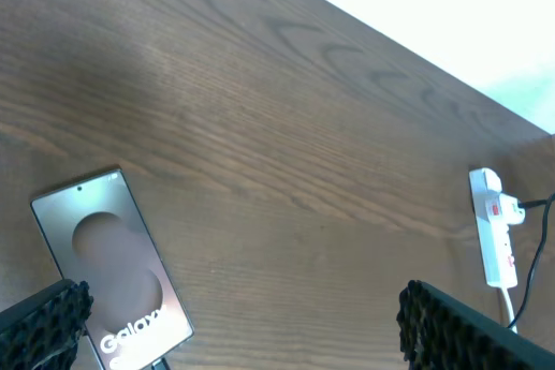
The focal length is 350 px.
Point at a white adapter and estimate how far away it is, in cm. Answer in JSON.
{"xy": [498, 212], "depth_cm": 57.3}
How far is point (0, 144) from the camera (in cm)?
27.7
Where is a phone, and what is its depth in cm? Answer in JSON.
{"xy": [93, 228], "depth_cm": 28.7}
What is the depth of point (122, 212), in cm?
30.1
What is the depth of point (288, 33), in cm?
48.6
